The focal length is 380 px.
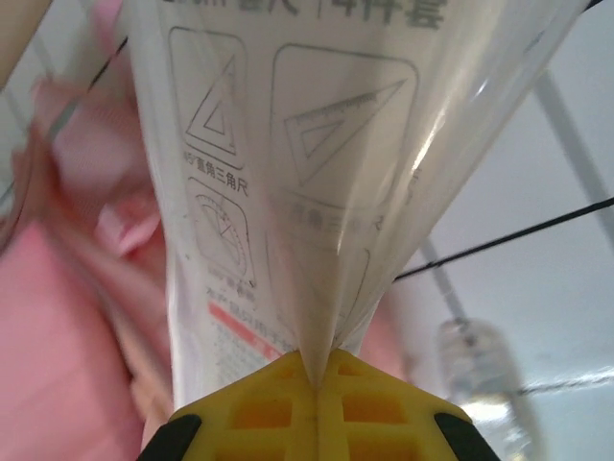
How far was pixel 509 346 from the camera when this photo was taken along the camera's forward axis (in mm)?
248

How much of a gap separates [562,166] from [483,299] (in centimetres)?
9.4

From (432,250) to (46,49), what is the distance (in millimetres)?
467

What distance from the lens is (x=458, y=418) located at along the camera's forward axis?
2.40 inches

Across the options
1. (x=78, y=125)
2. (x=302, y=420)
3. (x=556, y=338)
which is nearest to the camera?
(x=302, y=420)

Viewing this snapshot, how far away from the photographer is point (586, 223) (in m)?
0.215

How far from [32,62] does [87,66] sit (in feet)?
0.348

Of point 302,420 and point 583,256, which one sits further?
point 583,256

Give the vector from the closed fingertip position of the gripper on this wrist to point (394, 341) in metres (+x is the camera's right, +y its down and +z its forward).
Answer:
(0.066, 0.047, 0.197)

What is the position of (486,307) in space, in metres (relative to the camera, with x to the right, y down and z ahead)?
(0.120, 0.049, 0.252)

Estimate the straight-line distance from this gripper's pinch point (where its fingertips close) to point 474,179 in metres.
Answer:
0.192

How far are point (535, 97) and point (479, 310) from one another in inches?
5.37

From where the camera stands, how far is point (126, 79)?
0.370 m

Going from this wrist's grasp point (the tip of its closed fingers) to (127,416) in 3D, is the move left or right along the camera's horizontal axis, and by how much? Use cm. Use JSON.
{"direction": "left", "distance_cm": 15.8}

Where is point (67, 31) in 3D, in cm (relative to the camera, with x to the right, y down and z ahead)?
(-25.4, -21.5, 39.8)

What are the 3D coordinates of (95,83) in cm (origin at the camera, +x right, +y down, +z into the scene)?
(-22.2, -15.9, 39.5)

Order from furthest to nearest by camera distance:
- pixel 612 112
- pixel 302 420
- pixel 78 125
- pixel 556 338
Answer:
pixel 78 125 → pixel 556 338 → pixel 612 112 → pixel 302 420

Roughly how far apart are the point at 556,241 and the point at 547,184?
0.034 metres

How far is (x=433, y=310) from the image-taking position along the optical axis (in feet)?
0.887

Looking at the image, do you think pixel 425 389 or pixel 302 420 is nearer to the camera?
pixel 302 420

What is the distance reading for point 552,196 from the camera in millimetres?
220

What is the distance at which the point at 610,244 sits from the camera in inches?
8.32

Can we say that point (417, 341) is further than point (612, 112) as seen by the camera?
Yes

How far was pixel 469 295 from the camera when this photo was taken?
0.838ft

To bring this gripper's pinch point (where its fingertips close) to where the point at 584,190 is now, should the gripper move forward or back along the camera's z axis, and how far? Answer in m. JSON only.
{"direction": "forward", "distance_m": 0.119}

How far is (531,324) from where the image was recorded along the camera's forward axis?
240mm
